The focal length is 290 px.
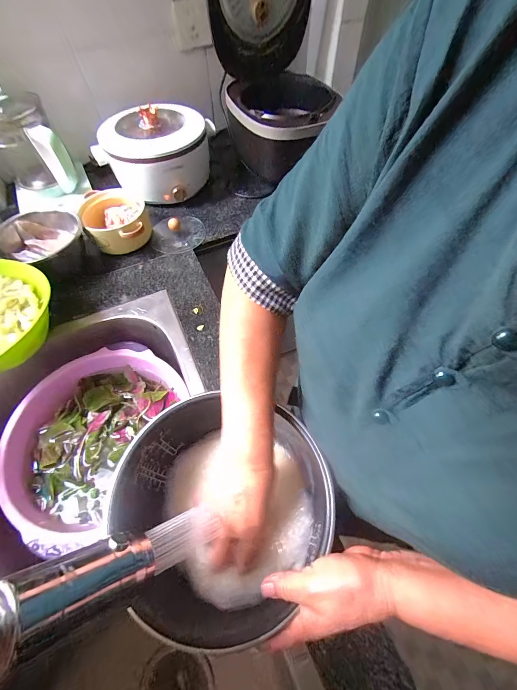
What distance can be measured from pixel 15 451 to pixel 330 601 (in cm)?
55.5

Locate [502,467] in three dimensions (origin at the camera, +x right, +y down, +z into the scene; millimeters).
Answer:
(136, 68, 163)

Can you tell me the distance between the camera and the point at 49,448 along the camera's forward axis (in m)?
0.531

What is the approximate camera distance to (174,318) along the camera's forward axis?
59.6 cm

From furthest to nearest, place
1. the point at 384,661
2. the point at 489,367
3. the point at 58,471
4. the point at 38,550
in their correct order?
the point at 58,471
the point at 38,550
the point at 384,661
the point at 489,367

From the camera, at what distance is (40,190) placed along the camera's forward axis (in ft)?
2.517

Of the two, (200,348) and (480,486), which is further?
(200,348)

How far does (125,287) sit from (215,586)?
1.844 feet

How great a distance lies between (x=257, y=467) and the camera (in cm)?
31.3

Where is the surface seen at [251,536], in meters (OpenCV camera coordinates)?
(-0.008, 0.212, 0.324)

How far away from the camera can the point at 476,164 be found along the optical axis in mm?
153

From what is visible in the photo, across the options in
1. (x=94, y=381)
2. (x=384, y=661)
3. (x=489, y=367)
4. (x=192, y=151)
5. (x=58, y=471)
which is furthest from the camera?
(x=192, y=151)

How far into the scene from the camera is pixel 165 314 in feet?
1.972

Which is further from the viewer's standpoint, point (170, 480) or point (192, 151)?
point (192, 151)

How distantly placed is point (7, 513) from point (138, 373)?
29.7 cm

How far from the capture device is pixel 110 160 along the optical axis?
0.664 metres

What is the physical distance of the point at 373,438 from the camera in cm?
22.6

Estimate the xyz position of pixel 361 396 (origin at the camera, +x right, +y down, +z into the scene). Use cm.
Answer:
(8.1, 4.1, 23.0)

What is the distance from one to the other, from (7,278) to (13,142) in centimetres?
35.8

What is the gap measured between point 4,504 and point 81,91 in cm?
104.9

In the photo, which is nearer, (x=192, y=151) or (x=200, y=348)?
(x=200, y=348)

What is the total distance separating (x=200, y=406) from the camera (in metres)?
0.380

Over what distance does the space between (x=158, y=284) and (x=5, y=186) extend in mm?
502
